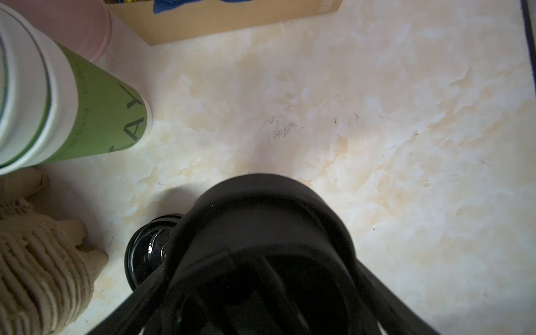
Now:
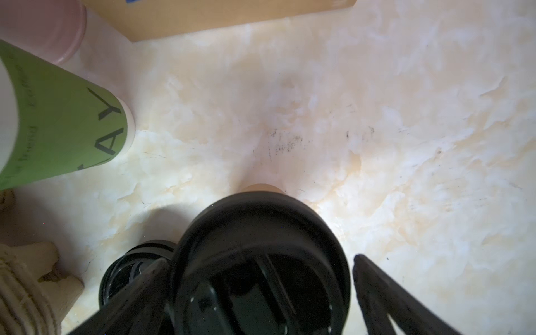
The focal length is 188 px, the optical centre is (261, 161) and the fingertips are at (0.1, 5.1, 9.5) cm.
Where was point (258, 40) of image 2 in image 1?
[257, 41]
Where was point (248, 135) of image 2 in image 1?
[249, 123]
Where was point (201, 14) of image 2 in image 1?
[209, 21]
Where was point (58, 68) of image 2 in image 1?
[96, 66]
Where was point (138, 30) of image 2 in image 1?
[156, 35]
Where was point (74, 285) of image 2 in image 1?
[100, 256]
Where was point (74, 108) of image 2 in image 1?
[111, 97]
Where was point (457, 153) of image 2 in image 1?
[431, 135]
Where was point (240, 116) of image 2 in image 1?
[242, 107]
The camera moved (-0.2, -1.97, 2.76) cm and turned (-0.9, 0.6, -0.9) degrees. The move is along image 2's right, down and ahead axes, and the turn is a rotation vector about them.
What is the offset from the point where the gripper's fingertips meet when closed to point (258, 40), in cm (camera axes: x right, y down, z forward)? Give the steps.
In image 1: (257, 41)
Lens distortion: small
With the camera's turn undone = (257, 41) rotated by (0.9, -0.6, 0.9) degrees = (257, 37)
Disparity in y = 37 - 40 = -3 px, too small to triangulate
Depth by eye ≈ 17.1 cm
Right of the camera ≈ -0.3 cm
Down from the camera ≈ -10.2 cm
From the fingertips = (right, down, depth) - fingertips = (-0.3, -10.2, 17.1) - (0.1, 5.1, 9.5) = (-0.4, -15.3, 7.6) cm
If I closed now, would that point be between the fingertips? no
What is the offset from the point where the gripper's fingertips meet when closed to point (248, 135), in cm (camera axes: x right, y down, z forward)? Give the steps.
In image 1: (249, 123)
Lens distortion: small
With the camera's turn undone = (249, 123) rotated by (0.9, -0.6, 0.9) degrees = (248, 120)
Disparity in y = 120 - 135 = -15 px
Pixels from centre = 120 - 161 = -41 px
Depth = (focal length * move down - pixels from centre * move ahead) / disparity = (188 * (-1.97) - (-41) * 2.76) / (-15) = (-370.36 - (-113.16)) / (-15) = -257.2 / (-15) = 17.1 cm
Right of the camera ≈ -1.2 cm
Down from the camera ≈ -2.2 cm
From the fingertips = (right, down, depth) - fingertips = (-1.2, -2.2, 17.1) - (0.1, 5.1, 9.5) = (-1.3, -7.3, 7.6) cm
If I closed now, would that point be between the fingertips? no
